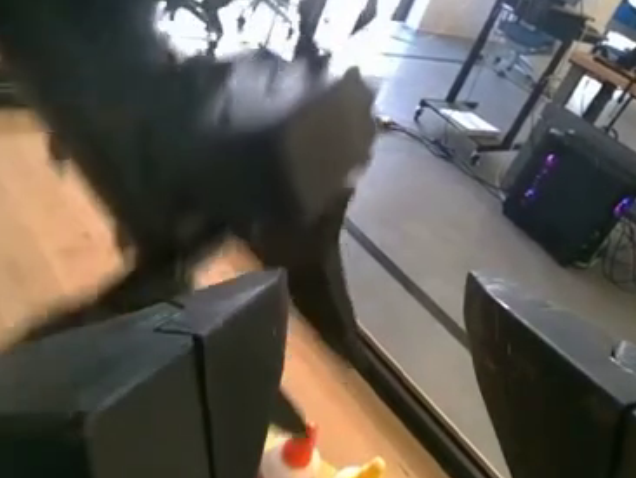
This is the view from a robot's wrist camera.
The bottle near (291, 458) — how far ahead of the fingertips along the approach axis?
1) 0.211 meters
2) 0.121 meters
-> 2
teleop check: sideways distance from claw to the bottle near (291, 458)?
1) right 0.031 meters
2) left 0.031 meters
-> 2
In the end effector frame, what up/down move lines me up with the bottle near (291, 458)?
1) down 0.166 meters
2) up 0.166 meters
-> 1
